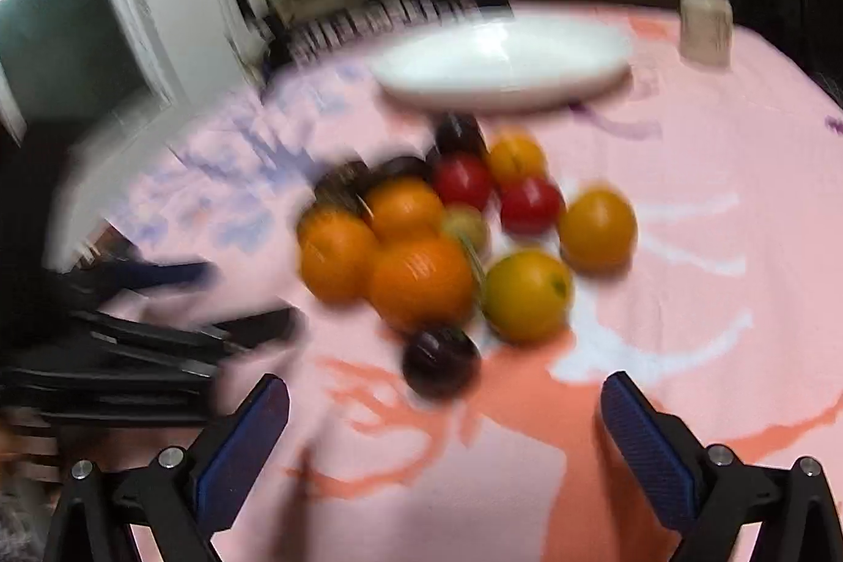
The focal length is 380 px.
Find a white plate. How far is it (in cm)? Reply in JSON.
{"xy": [497, 65], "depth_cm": 35.0}
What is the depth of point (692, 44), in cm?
29.5
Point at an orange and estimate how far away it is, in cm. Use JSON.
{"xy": [422, 282], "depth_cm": 14.0}
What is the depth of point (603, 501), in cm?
10.0
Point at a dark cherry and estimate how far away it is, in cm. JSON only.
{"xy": [439, 362], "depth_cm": 12.5}
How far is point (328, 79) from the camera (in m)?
0.446
